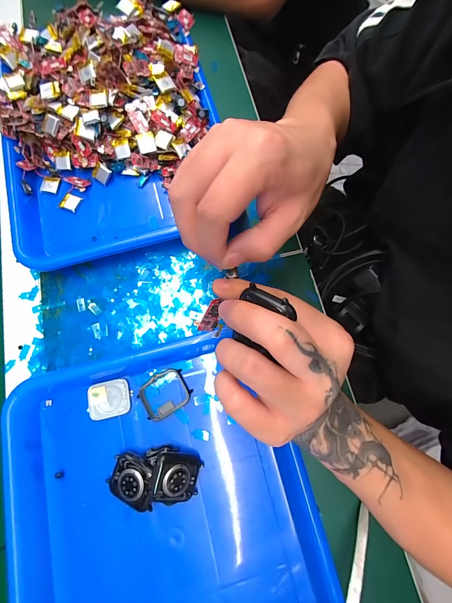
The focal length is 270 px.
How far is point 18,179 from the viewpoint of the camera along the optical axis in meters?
0.287

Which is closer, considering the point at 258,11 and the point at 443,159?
the point at 443,159

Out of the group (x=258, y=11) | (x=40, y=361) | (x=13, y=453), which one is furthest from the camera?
(x=258, y=11)

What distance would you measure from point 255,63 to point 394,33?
1.587ft

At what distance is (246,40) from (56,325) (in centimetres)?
67.9

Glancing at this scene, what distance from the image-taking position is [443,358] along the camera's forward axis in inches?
10.51

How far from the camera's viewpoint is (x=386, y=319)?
12.45 inches

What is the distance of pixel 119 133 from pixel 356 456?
1.263 feet

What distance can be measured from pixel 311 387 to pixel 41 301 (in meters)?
0.292

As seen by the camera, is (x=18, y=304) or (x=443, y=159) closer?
(x=443, y=159)

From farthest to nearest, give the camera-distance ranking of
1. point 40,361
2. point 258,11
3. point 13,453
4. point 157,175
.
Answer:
point 258,11
point 157,175
point 40,361
point 13,453

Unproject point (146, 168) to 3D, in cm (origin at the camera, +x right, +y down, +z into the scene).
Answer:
(-9.4, -15.7, 30.5)

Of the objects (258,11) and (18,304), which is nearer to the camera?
(18,304)

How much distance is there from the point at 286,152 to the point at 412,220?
0.202 metres

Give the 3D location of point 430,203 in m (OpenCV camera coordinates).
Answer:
(0.186, -0.090, 0.243)

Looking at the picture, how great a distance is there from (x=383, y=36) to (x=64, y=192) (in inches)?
14.05

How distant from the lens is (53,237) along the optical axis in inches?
11.75

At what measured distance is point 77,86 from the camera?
0.935 feet

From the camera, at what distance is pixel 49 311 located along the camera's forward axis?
292 millimetres

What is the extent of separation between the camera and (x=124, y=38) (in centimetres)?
28.9

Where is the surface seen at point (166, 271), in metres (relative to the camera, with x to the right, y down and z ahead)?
(-0.068, -0.034, 0.300)

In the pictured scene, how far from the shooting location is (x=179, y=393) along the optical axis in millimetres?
278

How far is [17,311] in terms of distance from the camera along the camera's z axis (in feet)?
0.953
